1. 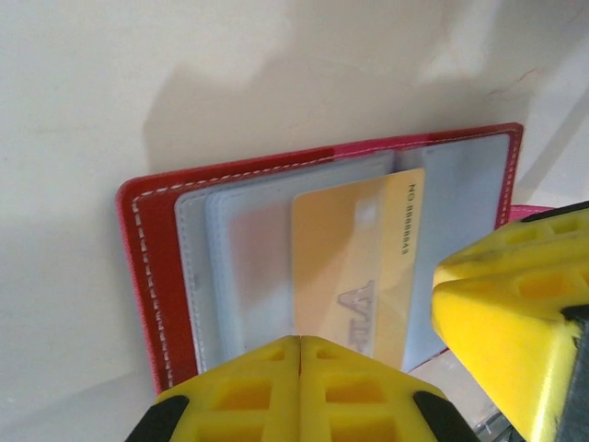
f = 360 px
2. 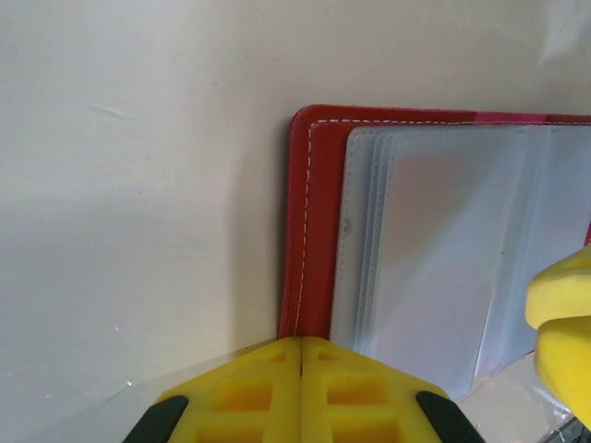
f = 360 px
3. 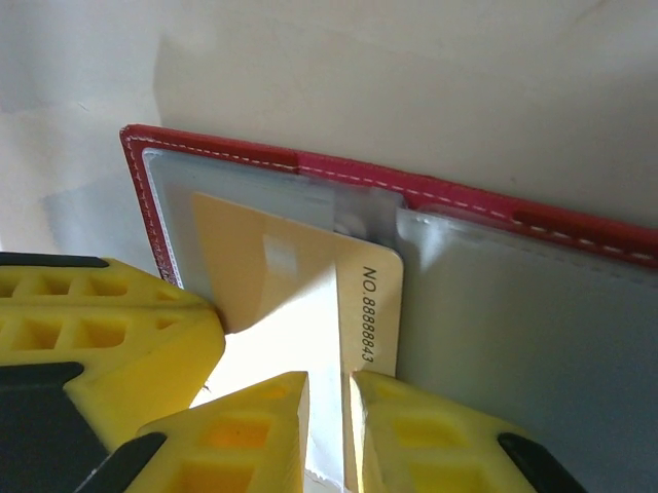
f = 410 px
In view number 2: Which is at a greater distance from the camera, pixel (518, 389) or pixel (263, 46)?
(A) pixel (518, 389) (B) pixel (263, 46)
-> (A) pixel (518, 389)
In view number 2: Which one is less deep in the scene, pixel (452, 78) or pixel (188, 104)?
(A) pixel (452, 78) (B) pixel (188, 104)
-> (B) pixel (188, 104)
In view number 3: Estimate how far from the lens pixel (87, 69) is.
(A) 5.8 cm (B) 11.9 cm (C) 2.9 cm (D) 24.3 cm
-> (B) 11.9 cm
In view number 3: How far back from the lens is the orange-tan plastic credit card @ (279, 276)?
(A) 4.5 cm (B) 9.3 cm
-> (B) 9.3 cm
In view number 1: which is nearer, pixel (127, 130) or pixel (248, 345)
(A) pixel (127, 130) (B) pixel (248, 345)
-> (A) pixel (127, 130)
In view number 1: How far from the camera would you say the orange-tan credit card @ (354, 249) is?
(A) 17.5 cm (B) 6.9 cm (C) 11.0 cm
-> (C) 11.0 cm
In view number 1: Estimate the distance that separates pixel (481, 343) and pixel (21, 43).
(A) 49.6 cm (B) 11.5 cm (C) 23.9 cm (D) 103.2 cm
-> (B) 11.5 cm
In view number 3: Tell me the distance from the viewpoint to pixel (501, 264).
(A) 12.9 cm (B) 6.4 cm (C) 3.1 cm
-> (B) 6.4 cm
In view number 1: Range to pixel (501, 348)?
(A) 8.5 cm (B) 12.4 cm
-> (A) 8.5 cm
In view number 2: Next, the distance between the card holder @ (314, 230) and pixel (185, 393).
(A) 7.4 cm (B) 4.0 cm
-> (B) 4.0 cm
